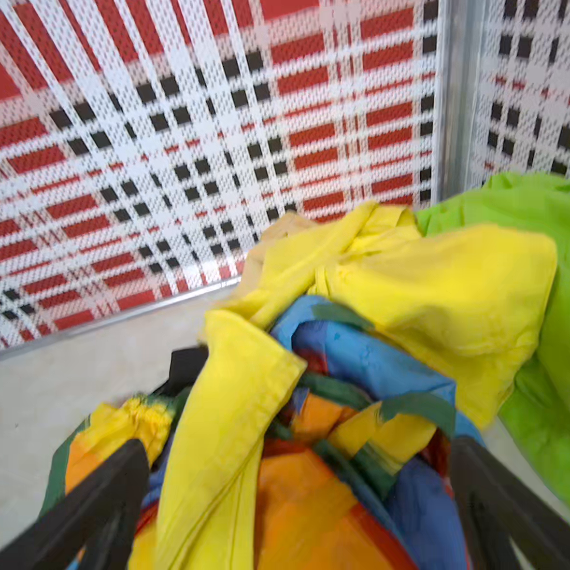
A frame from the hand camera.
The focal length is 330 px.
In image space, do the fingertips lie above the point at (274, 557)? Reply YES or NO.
YES.

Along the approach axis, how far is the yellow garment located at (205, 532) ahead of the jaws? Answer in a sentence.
The approach-axis offset between the TCP and the yellow garment located at (205, 532) is 4.1 centimeters.

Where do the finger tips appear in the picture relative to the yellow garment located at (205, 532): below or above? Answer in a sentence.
The finger tips appear above the yellow garment located at (205, 532) in the picture.

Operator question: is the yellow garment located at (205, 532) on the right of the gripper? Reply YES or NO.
NO

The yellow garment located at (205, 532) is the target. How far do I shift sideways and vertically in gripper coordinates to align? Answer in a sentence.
Aligning the claw with the yellow garment located at (205, 532) in gripper coordinates takes 5.3 centimeters to the left and 11.7 centimeters down.

